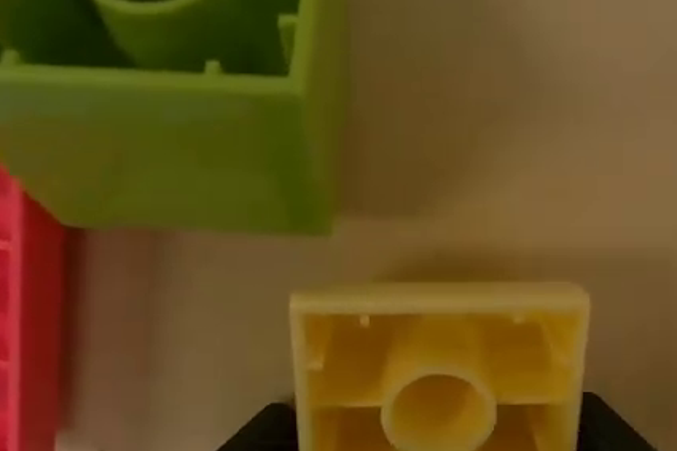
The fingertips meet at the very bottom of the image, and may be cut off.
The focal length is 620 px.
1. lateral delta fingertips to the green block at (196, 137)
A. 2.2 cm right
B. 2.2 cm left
B
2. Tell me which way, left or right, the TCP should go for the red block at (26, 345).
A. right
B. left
B
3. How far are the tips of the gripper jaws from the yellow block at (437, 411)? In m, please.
0.017 m
